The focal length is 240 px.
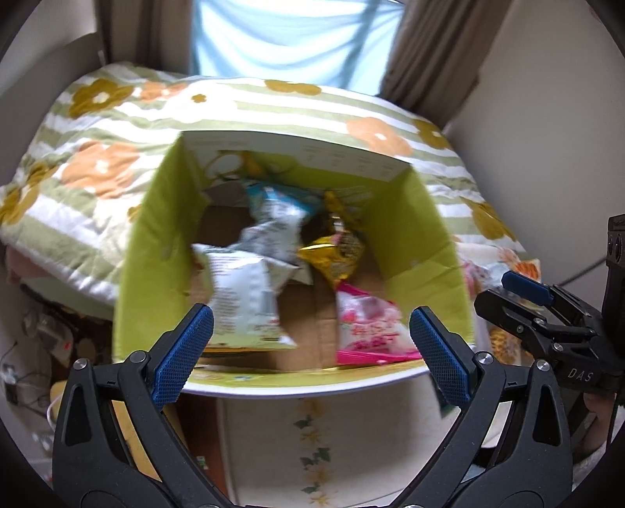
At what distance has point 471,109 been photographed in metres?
0.997

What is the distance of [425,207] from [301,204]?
0.155m

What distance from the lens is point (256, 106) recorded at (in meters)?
0.812

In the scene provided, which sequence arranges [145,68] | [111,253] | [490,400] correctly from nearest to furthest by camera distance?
[490,400]
[111,253]
[145,68]

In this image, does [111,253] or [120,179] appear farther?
[120,179]

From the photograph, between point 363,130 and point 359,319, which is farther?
point 363,130

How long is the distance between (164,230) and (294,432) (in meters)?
0.265

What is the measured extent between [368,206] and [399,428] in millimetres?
330

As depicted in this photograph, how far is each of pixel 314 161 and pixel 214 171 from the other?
5.14 inches

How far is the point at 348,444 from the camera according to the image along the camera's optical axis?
0.213m

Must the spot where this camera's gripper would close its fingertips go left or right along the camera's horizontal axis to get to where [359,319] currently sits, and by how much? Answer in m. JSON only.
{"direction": "right", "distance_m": 0.053}

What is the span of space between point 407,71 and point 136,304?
56.39 inches

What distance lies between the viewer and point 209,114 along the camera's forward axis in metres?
0.724

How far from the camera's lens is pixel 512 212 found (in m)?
0.813

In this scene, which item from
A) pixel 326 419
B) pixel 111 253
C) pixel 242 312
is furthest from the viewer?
pixel 111 253

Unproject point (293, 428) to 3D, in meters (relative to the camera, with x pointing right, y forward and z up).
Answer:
(-0.021, 0.214, -0.214)

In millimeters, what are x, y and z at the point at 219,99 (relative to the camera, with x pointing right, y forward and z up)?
(-369, 785, 566)

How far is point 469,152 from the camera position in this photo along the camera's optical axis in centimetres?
106.6

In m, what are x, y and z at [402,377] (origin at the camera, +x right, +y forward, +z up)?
(0.070, 0.158, -0.106)

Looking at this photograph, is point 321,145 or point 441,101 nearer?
point 321,145

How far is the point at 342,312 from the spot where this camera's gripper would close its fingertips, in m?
0.156

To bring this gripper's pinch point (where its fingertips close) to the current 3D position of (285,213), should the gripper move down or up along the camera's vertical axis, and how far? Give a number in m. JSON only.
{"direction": "up", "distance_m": 0.066}

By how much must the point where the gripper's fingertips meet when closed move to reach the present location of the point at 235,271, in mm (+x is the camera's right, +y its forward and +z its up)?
(-67, 74, 9)

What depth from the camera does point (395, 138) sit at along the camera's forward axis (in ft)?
3.067

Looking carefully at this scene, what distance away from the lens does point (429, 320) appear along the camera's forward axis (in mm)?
92

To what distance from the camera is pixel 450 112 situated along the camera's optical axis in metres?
1.122

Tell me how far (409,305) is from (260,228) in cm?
20.5
